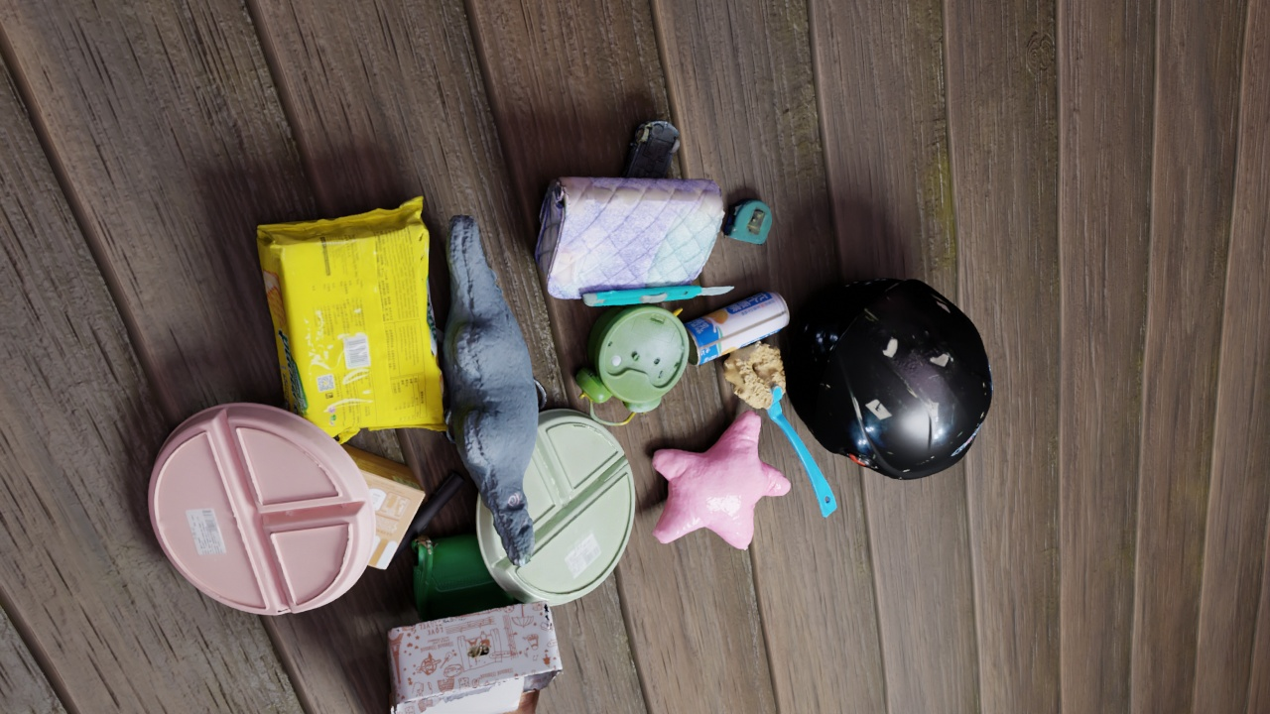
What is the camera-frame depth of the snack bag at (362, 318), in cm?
89.0
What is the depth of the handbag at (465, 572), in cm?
104.1
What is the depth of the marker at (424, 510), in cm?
103.0
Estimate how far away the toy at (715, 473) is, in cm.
117.1
